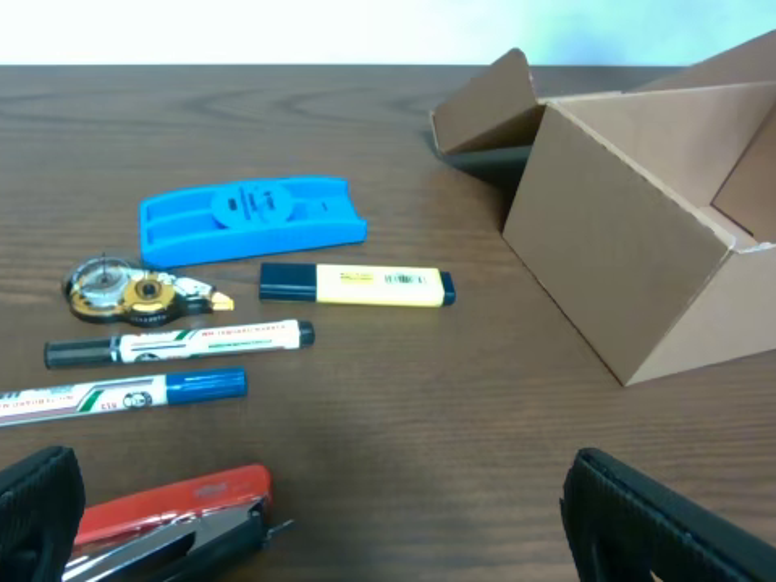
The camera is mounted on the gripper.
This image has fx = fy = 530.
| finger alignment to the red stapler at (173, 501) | 6 cm left, 9 cm down |
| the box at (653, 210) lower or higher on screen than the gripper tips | higher |
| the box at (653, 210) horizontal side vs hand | right |
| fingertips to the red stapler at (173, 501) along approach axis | 8 cm |
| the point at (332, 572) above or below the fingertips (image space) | below |
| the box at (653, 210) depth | 24 cm |
